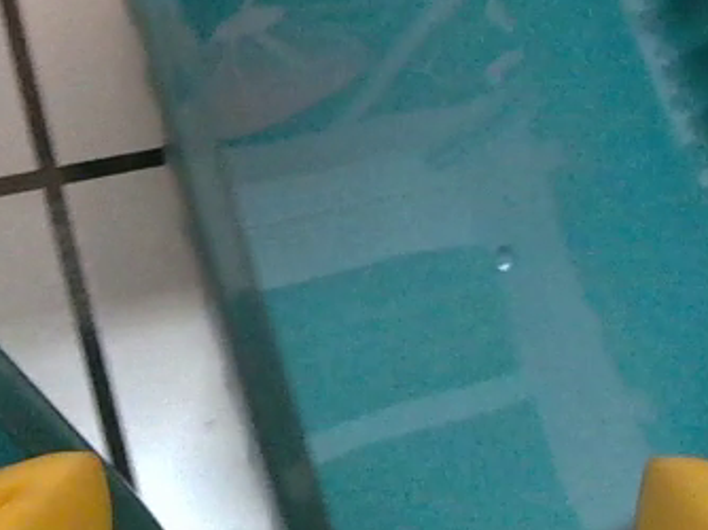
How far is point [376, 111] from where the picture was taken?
0.192m.

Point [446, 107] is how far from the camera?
0.199m.

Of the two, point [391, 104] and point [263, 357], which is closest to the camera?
Point [263, 357].

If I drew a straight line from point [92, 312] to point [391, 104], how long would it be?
0.081m.

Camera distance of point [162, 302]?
0.172m.

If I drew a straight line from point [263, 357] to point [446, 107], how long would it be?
0.107m.

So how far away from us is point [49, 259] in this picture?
0.165m.

